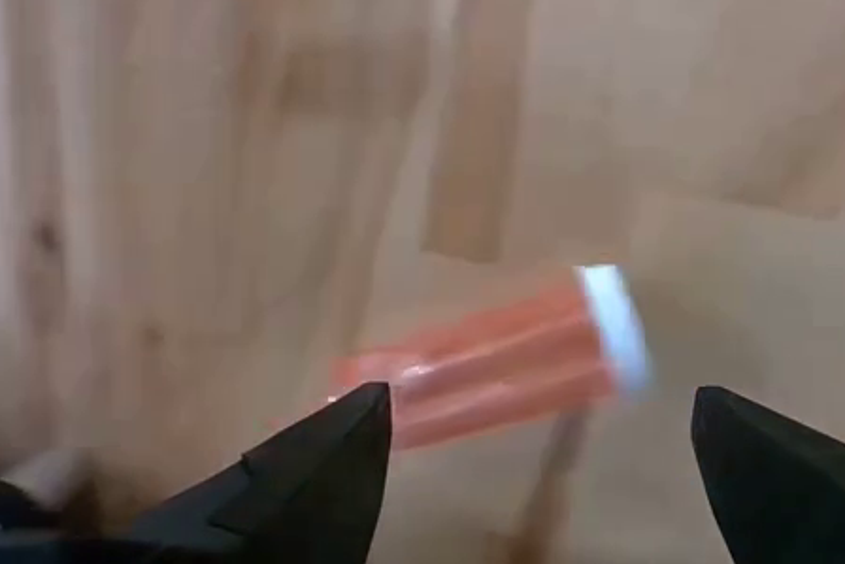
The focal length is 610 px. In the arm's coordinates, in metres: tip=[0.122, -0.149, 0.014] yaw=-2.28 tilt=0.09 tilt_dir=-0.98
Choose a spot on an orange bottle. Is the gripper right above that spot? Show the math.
Orange bottle: pixel (546, 353)
Going straight down, the gripper lands at: (538, 352)
Offset right in the image: about 0.002 m
Offset up in the image: about -0.001 m
Image right, in the arm's axes = (cos(yaw), sin(yaw)) = (cos(-2.28), sin(-2.28)) = (-0.651, -0.759)
Image up, in the arm's axes = (-sin(yaw), cos(yaw)) = (0.759, -0.651)
Move = offset right * image right + offset up * image up = 0.002 * (-0.651, -0.759) + (-0.001) * (0.759, -0.651) = (-0.002, -0.001) m
New position = tip + move = (0.122, -0.149) + (-0.002, -0.001) = (0.120, -0.150) m
Distance to move = sqrt((-0.002)^2 + (-0.001)^2) = 0.002 m
Lined up (within 0.02 m)? 0.002 < 0.02, so yes
